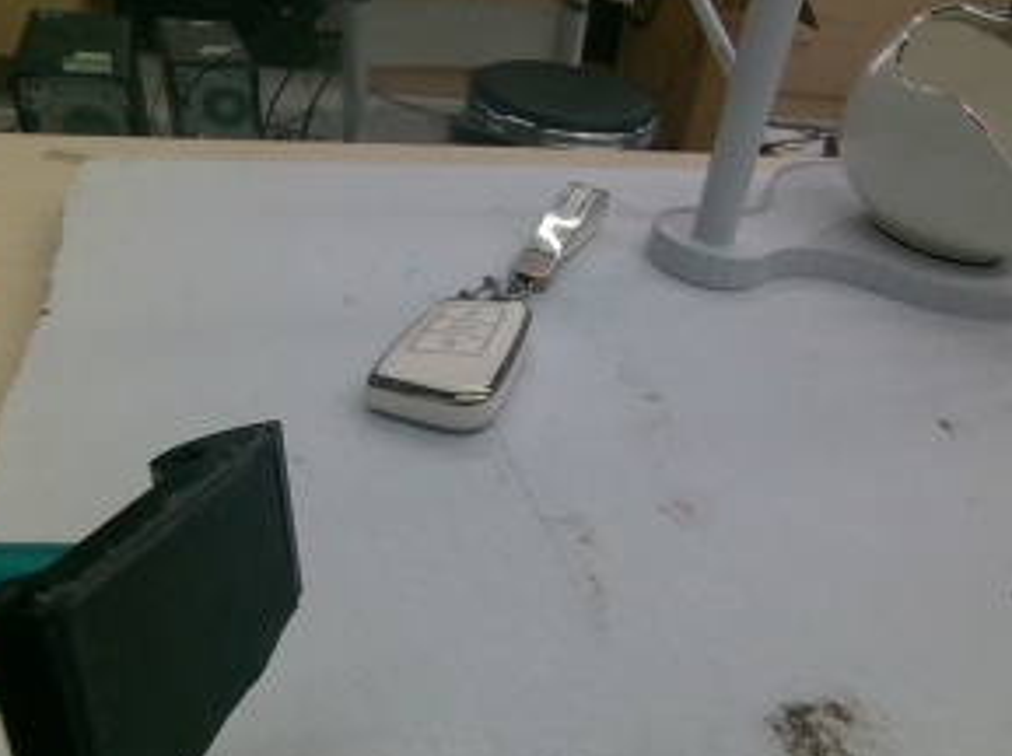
I'm curious how wide the fob at (x=439, y=383) is.
[A] 0.022 m
[B] 0.039 m
B
distance camera the fob at (x=439, y=383)
[A] 0.120 m
[B] 0.454 m
[C] 0.885 m
[D] 0.233 m
D
